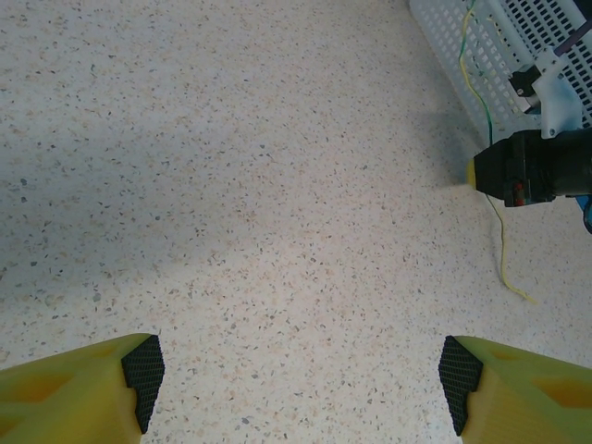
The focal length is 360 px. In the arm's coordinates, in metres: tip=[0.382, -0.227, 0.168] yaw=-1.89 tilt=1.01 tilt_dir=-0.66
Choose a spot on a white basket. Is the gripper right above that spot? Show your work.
White basket: at (509, 32)
Where the gripper would land: (181, 377)
Gap right in the picture ≈ 0.263 m
Gap up in the picture ≈ 0.335 m
Picture right, in the arm's axes = (cos(yaw), sin(yaw)) = (cos(-1.89), sin(-1.89)) = (-0.314, -0.949)
Picture up, in the arm's axes = (-sin(yaw), cos(yaw)) = (0.949, -0.314)
Move = gap right * picture right + gap up * picture up = 0.263 * (-0.314, -0.949) + 0.335 * (0.949, -0.314) = (0.235, -0.355) m
Goal = tip + move = (0.382, -0.227) + (0.235, -0.355) = (0.617, -0.582) m
Length of the move = sqrt(0.235^2 + (-0.355)^2) = 0.426 m
Lined up (within 0.02 m)? 0.426 >= 0.02, so no
